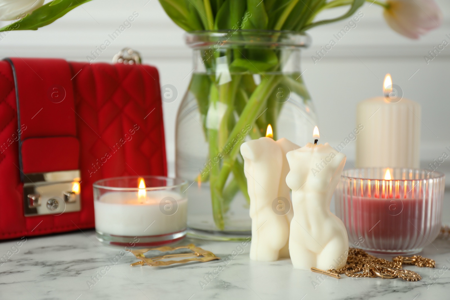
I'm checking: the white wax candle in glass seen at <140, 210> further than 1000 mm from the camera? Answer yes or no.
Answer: No
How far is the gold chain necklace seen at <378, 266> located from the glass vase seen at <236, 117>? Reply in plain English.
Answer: The distance from the gold chain necklace seen at <378, 266> to the glass vase seen at <236, 117> is 181 mm.
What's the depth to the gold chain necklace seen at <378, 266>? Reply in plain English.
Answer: Along the camera's viewing axis, the gold chain necklace seen at <378, 266> is 514 mm out.
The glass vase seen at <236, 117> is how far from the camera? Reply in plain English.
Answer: Measured from the camera, the glass vase seen at <236, 117> is 601 mm away.
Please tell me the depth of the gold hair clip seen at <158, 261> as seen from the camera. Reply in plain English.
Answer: The gold hair clip seen at <158, 261> lies at roughly 530 mm from the camera.
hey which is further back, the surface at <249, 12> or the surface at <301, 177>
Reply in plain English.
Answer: Between the surface at <249, 12> and the surface at <301, 177>, the one lying at greater depth is the surface at <249, 12>.
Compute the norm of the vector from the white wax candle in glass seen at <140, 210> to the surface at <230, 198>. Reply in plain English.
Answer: The actual distance between the white wax candle in glass seen at <140, 210> and the surface at <230, 198> is close to 84 mm.
